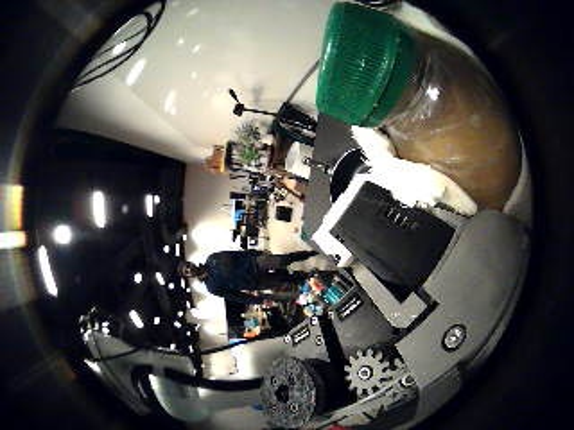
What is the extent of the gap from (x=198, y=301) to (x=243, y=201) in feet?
16.32

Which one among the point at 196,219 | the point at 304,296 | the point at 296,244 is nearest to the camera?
the point at 304,296

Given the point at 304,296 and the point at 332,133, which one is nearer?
the point at 332,133

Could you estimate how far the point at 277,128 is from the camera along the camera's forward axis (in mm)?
1244

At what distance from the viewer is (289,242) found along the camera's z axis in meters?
3.15

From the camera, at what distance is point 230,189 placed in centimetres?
592.1

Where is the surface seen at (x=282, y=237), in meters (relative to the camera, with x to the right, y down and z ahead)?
(-0.138, 0.671, 3.608)

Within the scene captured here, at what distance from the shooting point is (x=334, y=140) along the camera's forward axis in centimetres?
56.3

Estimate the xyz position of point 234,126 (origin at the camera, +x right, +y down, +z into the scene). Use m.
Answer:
(-0.643, -1.031, 1.414)

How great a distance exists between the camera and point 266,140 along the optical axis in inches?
52.81

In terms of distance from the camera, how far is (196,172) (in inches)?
211.18

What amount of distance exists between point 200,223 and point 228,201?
170.3 centimetres

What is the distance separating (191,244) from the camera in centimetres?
560.5

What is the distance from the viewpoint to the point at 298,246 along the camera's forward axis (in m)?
2.71

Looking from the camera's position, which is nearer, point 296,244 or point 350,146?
point 350,146

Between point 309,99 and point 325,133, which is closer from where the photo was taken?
point 325,133

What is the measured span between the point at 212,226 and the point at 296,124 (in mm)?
6205

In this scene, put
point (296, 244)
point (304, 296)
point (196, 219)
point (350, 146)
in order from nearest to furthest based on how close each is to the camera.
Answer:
point (350, 146) → point (304, 296) → point (296, 244) → point (196, 219)

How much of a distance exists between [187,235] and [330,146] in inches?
279.82

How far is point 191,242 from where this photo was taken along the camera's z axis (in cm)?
559.9

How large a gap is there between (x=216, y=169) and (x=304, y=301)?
260.2cm

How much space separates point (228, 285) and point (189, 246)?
6.12m

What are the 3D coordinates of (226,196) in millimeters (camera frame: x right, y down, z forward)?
(-2765, -728, 5917)
